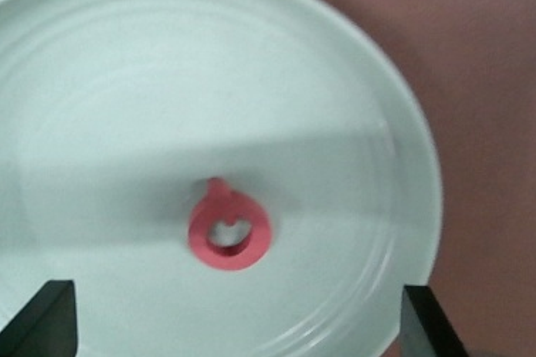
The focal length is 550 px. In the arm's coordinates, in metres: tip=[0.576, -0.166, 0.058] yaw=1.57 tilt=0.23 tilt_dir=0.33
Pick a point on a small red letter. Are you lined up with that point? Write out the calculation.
Small red letter: at (228, 235)
Spot straight below the gripper: (237, 217)
Gap right in the picture: about -0.004 m
Gap up in the picture: about -0.011 m
Picture right, in the arm's axes = (cos(yaw), sin(yaw)) = (cos(1.57), sin(1.57)) = (0.001, 1.000)
Picture up, in the arm's axes = (-sin(yaw), cos(yaw)) = (-1.000, 0.001)
Move = gap right * picture right + gap up * picture up = -0.004 * (0.001, 1.000) + (-0.011) * (-1.000, 0.001) = (0.011, -0.004) m
Target = tip + move = (0.576, -0.166) + (0.011, -0.004) = (0.587, -0.170) m
Length of the move = sqrt(0.011^2 + (-0.004)^2) = 0.012 m
Lined up (within 0.02 m)? 0.012 < 0.02, so yes
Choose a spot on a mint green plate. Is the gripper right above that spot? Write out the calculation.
Mint green plate: at (100, 83)
Spot straight below the gripper: (237, 217)
Gap right in the picture: about -0.048 m
Gap up in the picture: about 0.056 m
Picture right, in the arm's axes = (cos(yaw), sin(yaw)) = (cos(1.57), sin(1.57)) = (0.001, 1.000)
Picture up, in the arm's axes = (-sin(yaw), cos(yaw)) = (-1.000, 0.001)
Move = gap right * picture right + gap up * picture up = -0.048 * (0.001, 1.000) + 0.056 * (-1.000, 0.001) = (-0.056, -0.048) m
Target = tip + move = (0.576, -0.166) + (-0.056, -0.048) = (0.520, -0.214) m
Length of the move = sqrt((-0.056)^2 + (-0.048)^2) = 0.074 m
Lined up (within 0.02 m)? 0.074 >= 0.02, so no
